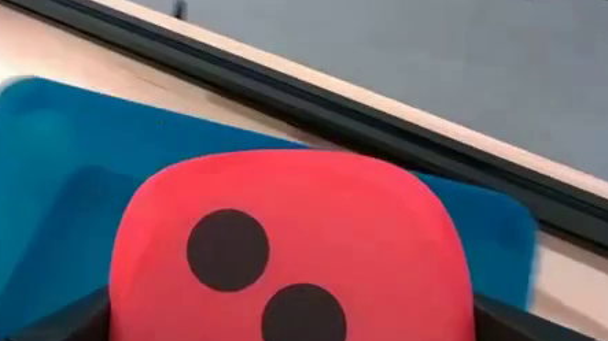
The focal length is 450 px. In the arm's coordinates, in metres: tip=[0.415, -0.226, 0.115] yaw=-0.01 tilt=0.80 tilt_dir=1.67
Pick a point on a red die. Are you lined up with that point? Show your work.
Red die: pixel (293, 334)
Where the gripper would land if lowered straight down: (286, 300)
Offset right in the image ~ 0.002 m
Offset up in the image ~ -0.013 m
Image right, in the arm's axes = (cos(yaw), sin(yaw)) = (cos(-0.01), sin(-0.01)) = (1.000, -0.010)
Image up, in the arm's axes = (-sin(yaw), cos(yaw)) = (0.010, 1.000)
Move = offset right * image right + offset up * image up = 0.002 * (1.000, -0.010) + (-0.013) * (0.010, 1.000) = (0.002, -0.013) m
Goal = tip + move = (0.415, -0.226) + (0.002, -0.013) = (0.417, -0.239) m
Length of the move = sqrt(0.002**2 + (-0.013)**2) = 0.013 m
Lined up (within 0.02 m)? 0.013 < 0.02, so yes
